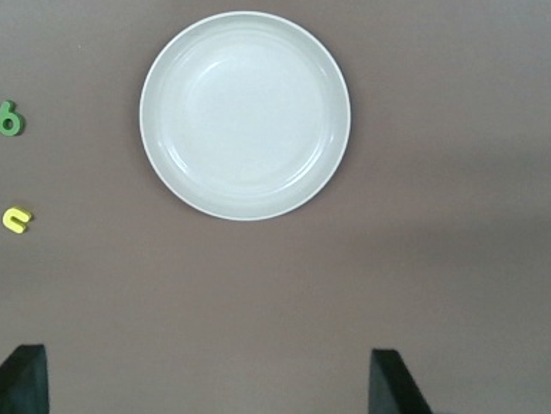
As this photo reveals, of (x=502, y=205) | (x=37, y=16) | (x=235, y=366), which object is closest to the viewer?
(x=37, y=16)

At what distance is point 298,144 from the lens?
1.758 ft

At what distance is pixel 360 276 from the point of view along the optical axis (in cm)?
58.1

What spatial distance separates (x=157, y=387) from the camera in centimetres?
61.5

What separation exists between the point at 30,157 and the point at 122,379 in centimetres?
26.2

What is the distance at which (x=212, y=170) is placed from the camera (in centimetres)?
54.1

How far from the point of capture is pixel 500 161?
0.551 meters

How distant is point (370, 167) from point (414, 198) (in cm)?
5.6

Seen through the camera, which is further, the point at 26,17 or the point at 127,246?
the point at 127,246

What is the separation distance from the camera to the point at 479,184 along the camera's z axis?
0.557 m

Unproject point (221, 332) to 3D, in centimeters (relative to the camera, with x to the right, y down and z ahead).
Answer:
(-5.9, 13.4, 59.7)

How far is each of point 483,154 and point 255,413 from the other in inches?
14.58

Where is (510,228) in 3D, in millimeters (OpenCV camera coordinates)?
(239, 20, 570)

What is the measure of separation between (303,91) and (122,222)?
0.747 ft

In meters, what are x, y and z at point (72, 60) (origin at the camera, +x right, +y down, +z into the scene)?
(-0.197, -0.143, 0.512)

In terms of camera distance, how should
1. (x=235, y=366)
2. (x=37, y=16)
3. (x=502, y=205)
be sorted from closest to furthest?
(x=37, y=16)
(x=502, y=205)
(x=235, y=366)

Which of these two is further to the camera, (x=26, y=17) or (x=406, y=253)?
(x=406, y=253)

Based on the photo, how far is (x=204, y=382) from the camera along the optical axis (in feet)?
2.012

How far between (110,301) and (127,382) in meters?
0.097

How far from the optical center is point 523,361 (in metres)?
0.613

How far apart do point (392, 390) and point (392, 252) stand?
17.94 inches

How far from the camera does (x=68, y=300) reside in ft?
1.914

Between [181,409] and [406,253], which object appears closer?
[406,253]
